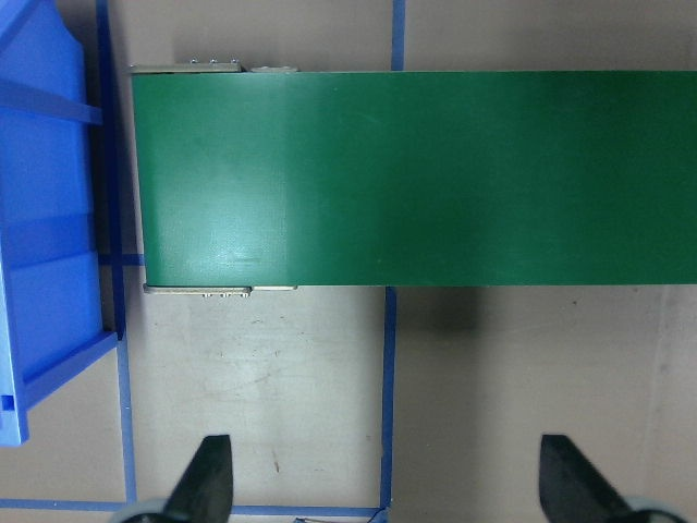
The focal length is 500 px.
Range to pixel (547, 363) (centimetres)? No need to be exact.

About 45 centimetres.

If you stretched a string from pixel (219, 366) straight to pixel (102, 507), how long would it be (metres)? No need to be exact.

About 0.18 metres.

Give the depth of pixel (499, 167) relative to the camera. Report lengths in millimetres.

About 355 millimetres.

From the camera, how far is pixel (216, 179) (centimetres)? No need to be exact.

About 36 centimetres.

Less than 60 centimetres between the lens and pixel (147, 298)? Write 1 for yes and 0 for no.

1

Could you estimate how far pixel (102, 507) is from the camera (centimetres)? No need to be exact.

About 48 centimetres.

